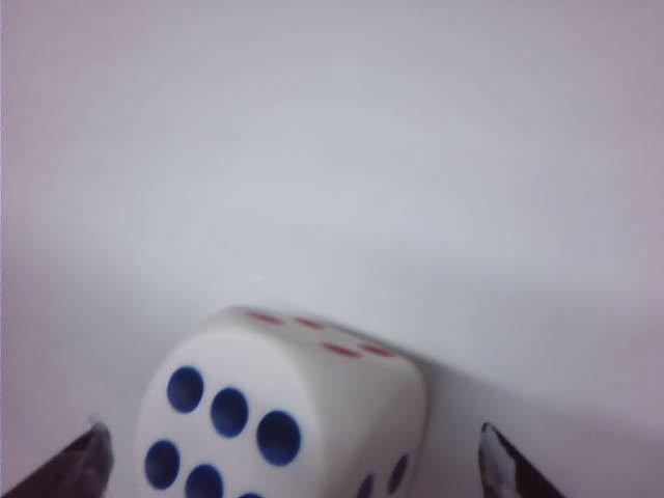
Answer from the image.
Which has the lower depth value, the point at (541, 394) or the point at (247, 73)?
point at (541, 394)

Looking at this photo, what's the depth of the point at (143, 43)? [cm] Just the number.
36.7

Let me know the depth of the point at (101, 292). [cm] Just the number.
32.0

